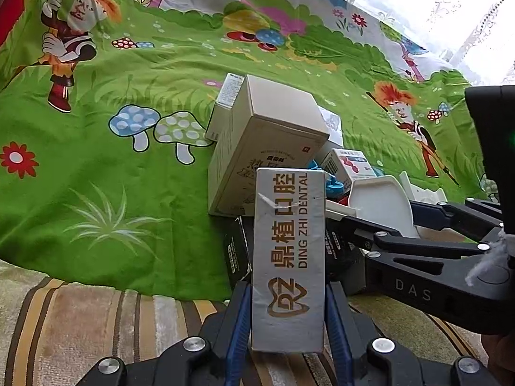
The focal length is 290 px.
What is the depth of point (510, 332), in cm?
8.9
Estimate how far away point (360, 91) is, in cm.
50.7
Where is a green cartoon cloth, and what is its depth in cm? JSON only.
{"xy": [69, 169], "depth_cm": 17.0}
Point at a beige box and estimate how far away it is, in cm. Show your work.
Position in the image: (290, 205)
Endpoints: (287, 352), (289, 170)
Span in the image = √((289 − 287)² + (352 − 170)²) = 182 px
Physical span ≈ 7.7 cm
Distance from the camera = focal length × physical span ÷ span in the image = 290 × 7.7 ÷ 182 = 12.3 cm
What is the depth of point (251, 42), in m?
0.442
